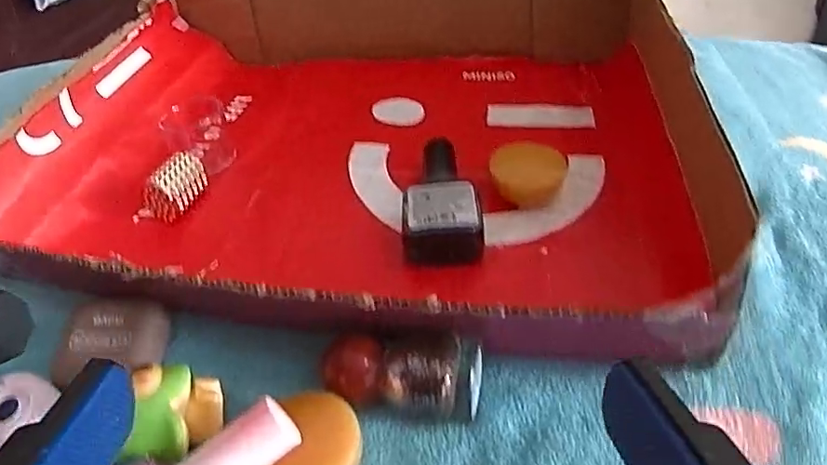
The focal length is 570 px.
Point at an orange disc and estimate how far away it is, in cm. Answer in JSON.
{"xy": [314, 441], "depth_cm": 16.6}
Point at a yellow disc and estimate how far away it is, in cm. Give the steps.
Pixel: (526, 172)
Edge pixels: (490, 175), (566, 175)
Span in pixels = 566 - 490 = 76 px
True span ~ 3.6 cm
Depth = focal length * true span / span in pixels = 570 * 3.6 / 76 = 27.0 cm
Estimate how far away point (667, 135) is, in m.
0.253
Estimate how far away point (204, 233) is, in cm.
27.9
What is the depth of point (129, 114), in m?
0.361
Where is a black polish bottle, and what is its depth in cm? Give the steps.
Pixel: (442, 210)
Edge pixels: (402, 202), (479, 202)
Span in pixels = 479 - 402 = 77 px
True span ~ 3.3 cm
Depth = focal length * true span / span in pixels = 570 * 3.3 / 77 = 24.4 cm
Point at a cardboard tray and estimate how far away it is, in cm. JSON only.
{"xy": [551, 337], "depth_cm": 17.6}
